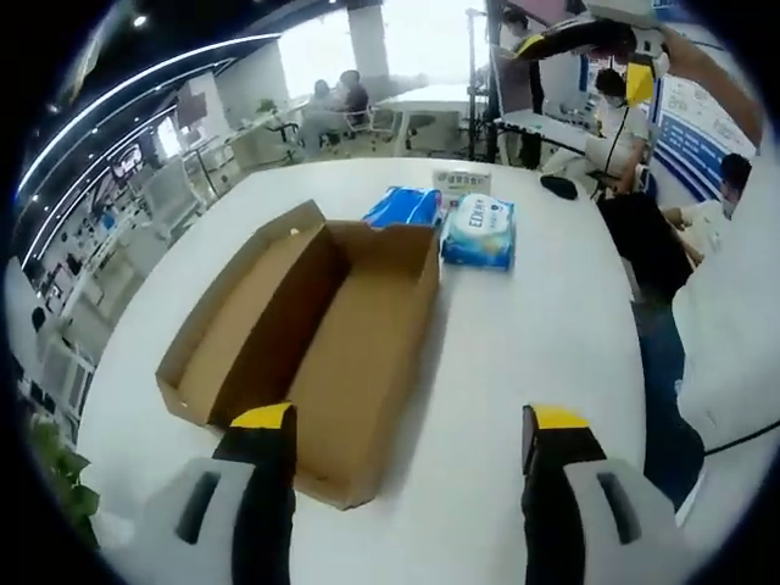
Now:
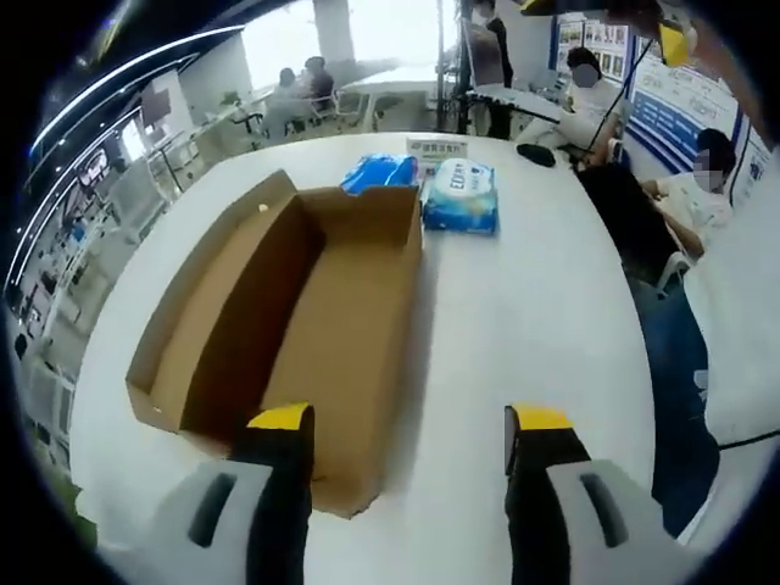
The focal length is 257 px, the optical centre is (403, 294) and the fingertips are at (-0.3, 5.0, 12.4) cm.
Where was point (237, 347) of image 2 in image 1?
[264, 359]
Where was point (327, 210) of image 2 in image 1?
[353, 242]
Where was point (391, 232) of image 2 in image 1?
[409, 266]
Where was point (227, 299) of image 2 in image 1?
[259, 317]
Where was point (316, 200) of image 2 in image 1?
[343, 232]
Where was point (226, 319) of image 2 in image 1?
[256, 334]
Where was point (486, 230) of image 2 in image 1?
[501, 268]
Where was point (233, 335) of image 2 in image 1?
[262, 348]
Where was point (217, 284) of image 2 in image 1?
[247, 302]
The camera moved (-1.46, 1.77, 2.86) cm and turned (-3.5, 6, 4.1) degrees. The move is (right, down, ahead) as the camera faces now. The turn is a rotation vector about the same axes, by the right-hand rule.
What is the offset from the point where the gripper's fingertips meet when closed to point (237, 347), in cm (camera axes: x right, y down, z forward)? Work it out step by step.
Match in image 1: (264, 359)
Lens distortion: too large to triangulate
Depth ≈ 19.5 cm
Right of the camera ≈ -15.2 cm
Down from the camera ≈ 4.8 cm
From the fingertips = (right, down, depth) - fingertips = (-15.2, 4.8, 19.5) - (-0.3, 5.0, 12.4) = (-14.9, -0.2, 7.1) cm
Between the fingers? no
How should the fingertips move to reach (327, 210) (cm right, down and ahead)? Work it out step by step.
Match in image 1: (353, 242)
Lens distortion: too large to triangulate
Depth ≈ 29.5 cm
Right of the camera ≈ -9.4 cm
Down from the camera ≈ -10.4 cm
From the fingertips = (right, down, depth) - fingertips = (-9.4, -10.4, 29.5) - (-0.3, 5.0, 12.4) = (-9.1, -15.4, 17.1) cm
Between the fingers? no
